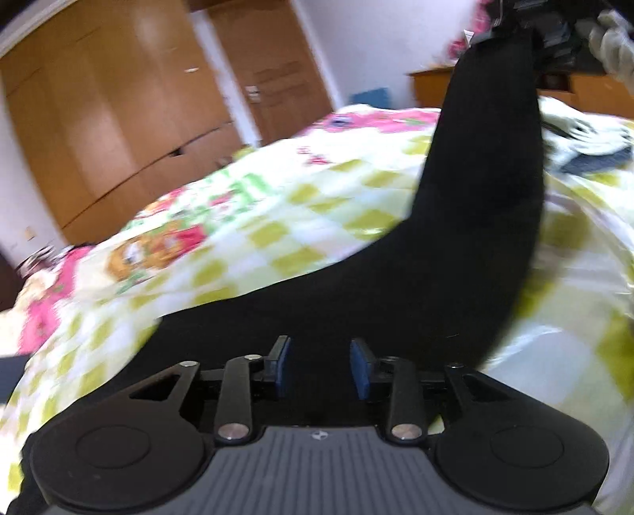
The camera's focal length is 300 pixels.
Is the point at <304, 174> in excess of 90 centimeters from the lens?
No
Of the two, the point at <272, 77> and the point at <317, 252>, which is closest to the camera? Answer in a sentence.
The nearer one is the point at <317, 252>.
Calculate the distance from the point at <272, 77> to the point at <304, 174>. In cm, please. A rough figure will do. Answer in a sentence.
My estimate is 247 centimeters.
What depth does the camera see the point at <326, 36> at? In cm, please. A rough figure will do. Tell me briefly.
Somewhere near 224 centimeters.
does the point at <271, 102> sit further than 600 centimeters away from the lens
No
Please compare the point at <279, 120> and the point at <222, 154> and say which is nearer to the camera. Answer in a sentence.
That would be the point at <222, 154>.
